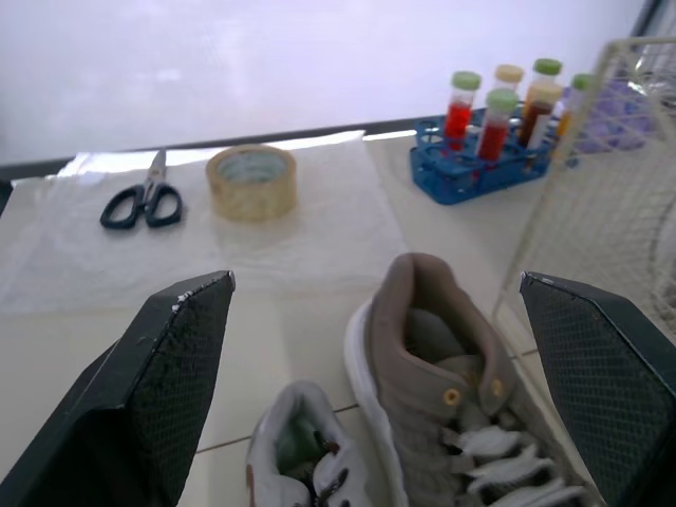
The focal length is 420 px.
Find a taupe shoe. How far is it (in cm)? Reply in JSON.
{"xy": [463, 437], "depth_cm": 21.1}
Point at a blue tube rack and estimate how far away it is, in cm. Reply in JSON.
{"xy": [451, 176], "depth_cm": 46.8}
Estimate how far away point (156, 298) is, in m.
0.07
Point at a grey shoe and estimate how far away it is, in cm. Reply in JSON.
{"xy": [303, 462], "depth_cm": 21.8}
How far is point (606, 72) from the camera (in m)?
0.20
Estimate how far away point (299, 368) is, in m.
0.31
